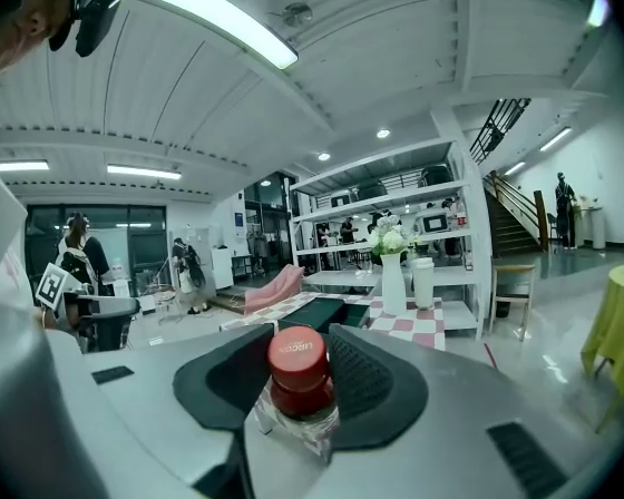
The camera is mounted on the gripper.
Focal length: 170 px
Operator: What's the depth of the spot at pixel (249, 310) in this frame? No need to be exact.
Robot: About 1.5 meters.
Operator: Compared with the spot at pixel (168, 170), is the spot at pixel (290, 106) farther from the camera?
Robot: No.
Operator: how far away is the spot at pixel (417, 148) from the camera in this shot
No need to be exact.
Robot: About 1.3 meters.
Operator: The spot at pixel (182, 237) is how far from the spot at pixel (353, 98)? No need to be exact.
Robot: About 4.3 meters.
